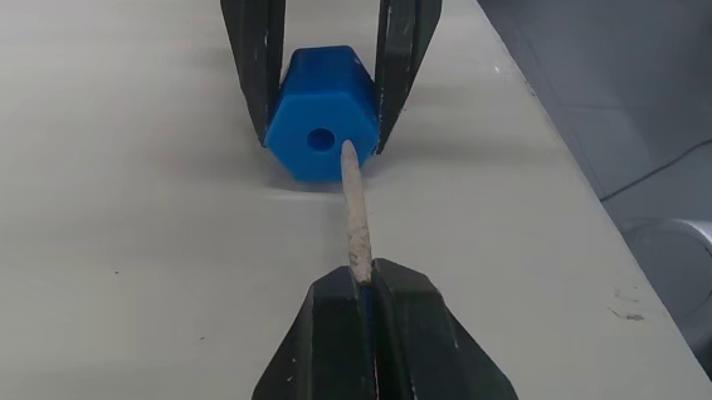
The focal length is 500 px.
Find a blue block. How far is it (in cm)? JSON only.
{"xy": [326, 106], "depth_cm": 12.8}
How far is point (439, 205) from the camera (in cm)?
14.2
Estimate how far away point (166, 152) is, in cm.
15.6
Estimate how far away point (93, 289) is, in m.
0.12
